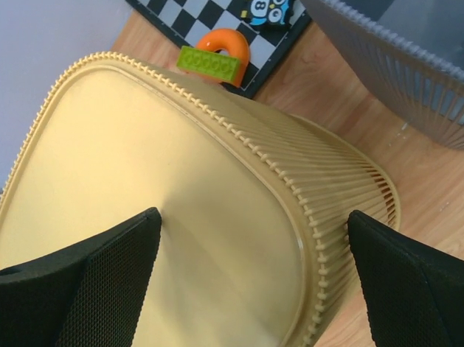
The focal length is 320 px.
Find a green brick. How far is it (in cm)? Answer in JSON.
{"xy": [215, 65], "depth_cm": 43.5}
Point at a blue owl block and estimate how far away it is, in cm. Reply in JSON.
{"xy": [268, 12], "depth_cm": 41.5}
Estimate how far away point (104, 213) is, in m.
0.163
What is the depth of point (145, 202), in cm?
15.1
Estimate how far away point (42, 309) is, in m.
0.066
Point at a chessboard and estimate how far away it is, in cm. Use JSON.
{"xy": [185, 15], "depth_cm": 49.5}
